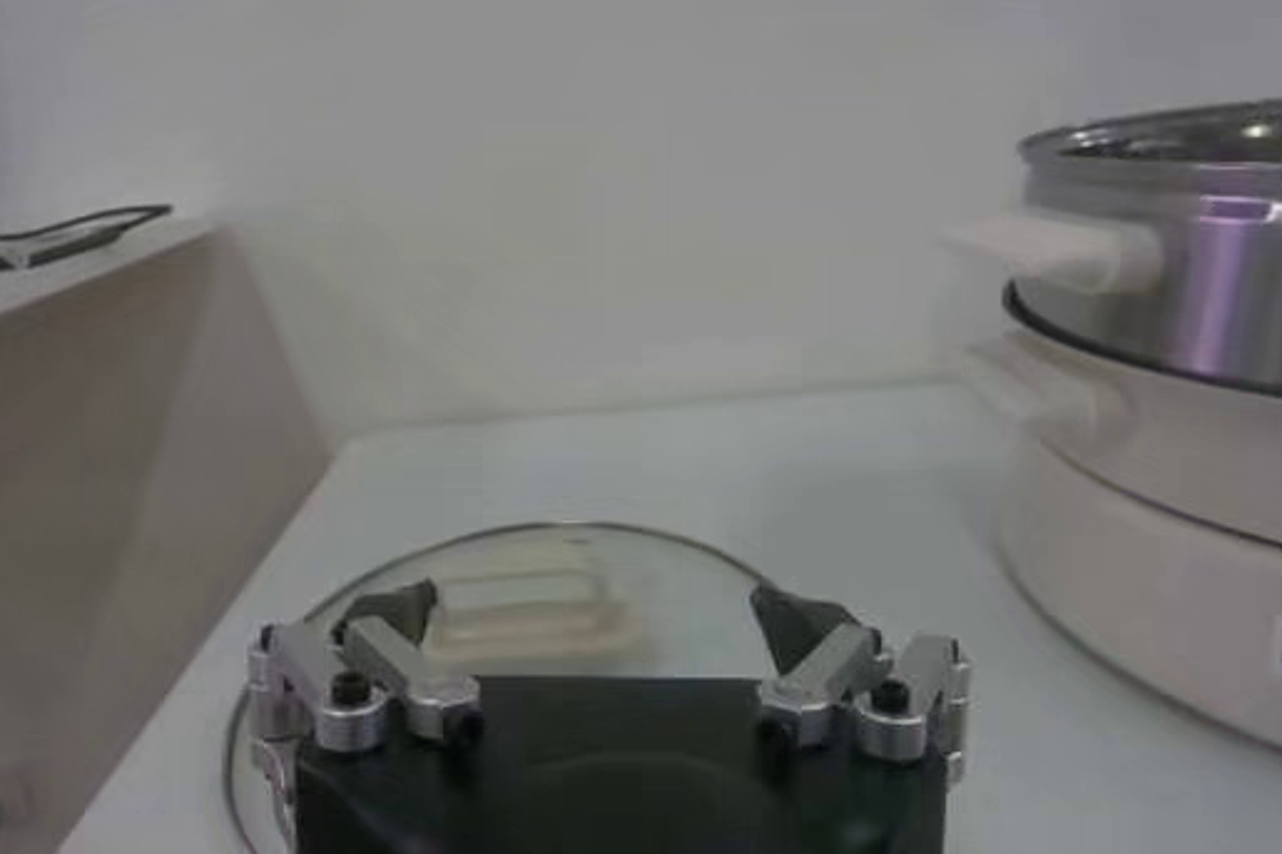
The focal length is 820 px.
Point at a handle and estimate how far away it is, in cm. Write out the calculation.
Location: (1086, 255)
Endpoints: (944, 236), (1164, 265)
Apparent size = √((1164 - 944)² + (265 - 236)²) = 222 px
True size ≈ 8.1 cm
Depth = focal length · true size / apparent size = 820 · 8.1 / 222 = 29.9 cm
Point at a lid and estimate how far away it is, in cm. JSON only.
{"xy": [1168, 140], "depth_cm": 41.7}
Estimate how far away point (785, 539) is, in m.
0.49
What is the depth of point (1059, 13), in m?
0.59
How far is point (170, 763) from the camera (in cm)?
36.2
